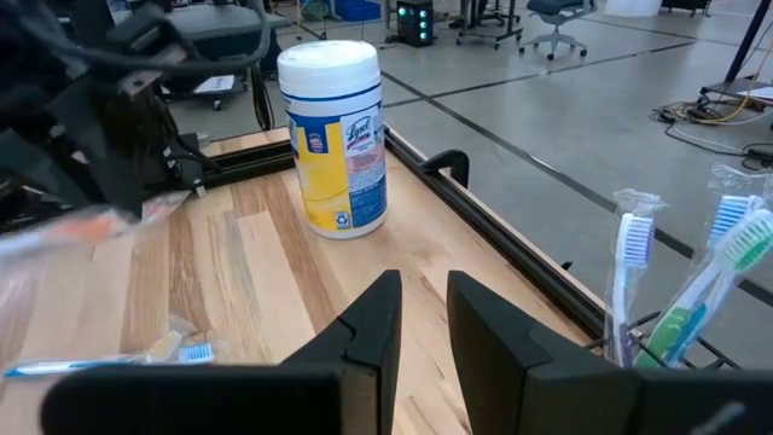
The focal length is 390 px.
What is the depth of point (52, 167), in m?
0.220
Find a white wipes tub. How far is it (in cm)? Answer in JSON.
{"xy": [332, 139], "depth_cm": 40.5}
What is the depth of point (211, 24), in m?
1.014
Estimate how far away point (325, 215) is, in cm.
46.5
